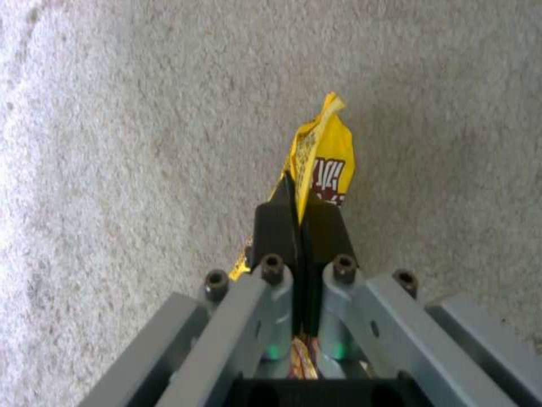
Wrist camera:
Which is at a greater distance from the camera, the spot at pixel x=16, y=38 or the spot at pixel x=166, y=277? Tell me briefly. Farther: the spot at pixel x=16, y=38
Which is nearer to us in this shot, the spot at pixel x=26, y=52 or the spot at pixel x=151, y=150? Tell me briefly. The spot at pixel x=151, y=150 is the nearer one.
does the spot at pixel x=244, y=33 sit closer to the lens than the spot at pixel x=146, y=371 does No.
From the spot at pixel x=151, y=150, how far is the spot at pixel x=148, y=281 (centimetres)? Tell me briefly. Around 6 cm, point to point.
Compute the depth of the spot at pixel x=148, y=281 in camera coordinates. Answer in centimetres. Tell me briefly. The spot at pixel x=148, y=281 sits about 17 cm away.
